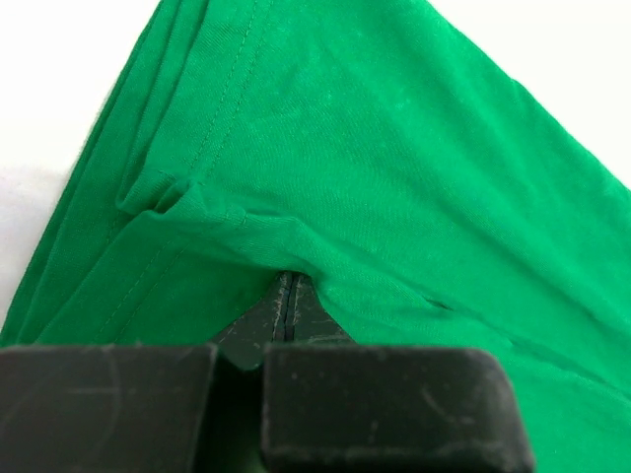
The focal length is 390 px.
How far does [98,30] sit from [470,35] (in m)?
0.146

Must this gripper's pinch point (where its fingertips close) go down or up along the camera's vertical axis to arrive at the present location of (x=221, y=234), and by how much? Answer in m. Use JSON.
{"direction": "up", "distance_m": 0.019}

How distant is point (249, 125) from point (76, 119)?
0.176 feet

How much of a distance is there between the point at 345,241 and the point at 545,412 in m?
0.151

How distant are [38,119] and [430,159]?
0.437 ft

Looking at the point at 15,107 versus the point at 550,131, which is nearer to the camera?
the point at 15,107

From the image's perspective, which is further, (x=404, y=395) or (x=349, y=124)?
(x=349, y=124)

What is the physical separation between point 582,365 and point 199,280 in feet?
0.641

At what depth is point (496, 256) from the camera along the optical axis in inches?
6.66

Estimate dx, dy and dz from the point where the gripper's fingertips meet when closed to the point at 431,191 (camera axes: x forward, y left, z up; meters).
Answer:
(0.003, -0.054, 0.036)

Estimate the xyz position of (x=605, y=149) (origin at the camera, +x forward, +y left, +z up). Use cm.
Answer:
(20.9, -16.3, 5.0)

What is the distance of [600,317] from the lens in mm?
190

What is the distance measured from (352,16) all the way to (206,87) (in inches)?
2.32

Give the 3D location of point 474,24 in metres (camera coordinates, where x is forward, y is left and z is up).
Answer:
(0.167, -0.073, 0.094)

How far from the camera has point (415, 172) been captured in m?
0.149

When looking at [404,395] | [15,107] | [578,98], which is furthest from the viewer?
[578,98]

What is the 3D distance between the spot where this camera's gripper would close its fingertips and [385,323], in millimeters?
41

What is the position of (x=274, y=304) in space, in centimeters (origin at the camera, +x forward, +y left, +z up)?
(10.7, 0.9, -1.8)

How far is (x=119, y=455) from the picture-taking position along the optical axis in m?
0.030

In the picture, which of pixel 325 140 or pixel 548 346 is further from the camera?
pixel 548 346

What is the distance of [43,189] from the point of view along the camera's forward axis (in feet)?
0.388

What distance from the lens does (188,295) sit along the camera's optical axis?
0.442 ft

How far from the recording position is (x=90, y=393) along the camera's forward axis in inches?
1.27

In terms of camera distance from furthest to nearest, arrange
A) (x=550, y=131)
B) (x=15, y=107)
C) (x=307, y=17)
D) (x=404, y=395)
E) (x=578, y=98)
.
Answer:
(x=578, y=98) > (x=550, y=131) > (x=307, y=17) > (x=15, y=107) > (x=404, y=395)

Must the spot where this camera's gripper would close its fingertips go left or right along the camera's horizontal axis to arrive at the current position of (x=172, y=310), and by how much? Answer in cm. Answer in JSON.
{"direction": "left", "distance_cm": 4.2}

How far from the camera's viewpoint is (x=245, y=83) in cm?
12.9

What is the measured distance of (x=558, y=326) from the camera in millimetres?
188
